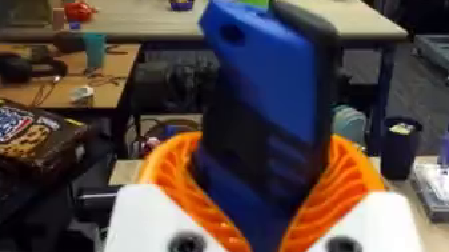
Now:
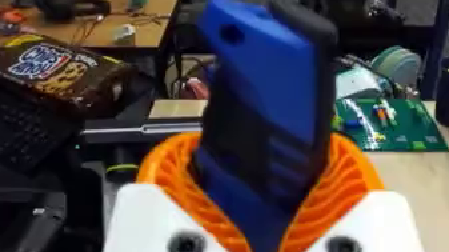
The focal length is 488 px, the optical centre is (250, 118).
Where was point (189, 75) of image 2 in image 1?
[148, 135]
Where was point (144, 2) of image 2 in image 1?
[101, 63]
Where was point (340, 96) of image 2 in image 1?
hidden
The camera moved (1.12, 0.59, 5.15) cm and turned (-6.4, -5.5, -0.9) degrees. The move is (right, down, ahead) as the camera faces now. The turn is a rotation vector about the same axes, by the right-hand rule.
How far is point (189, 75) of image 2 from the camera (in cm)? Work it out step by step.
Match in image 1: (148, 135)
Lens distortion: small
Without the rotation = (148, 135) rotated by (6.4, 5.5, 0.9) degrees = (196, 79)
Shift in x = 196 − 189 = 7 px, too small to triangulate
Estimated depth ≈ 115.1 cm
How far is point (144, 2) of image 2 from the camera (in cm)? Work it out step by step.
Match in image 1: (101, 63)
Lens distortion: small
Without the rotation = (101, 63) rotated by (6.4, 5.5, 0.9) degrees = (150, 7)
Shift in x = 150 − 144 = 6 px, too small to triangulate
Estimated depth ≈ 170.1 cm
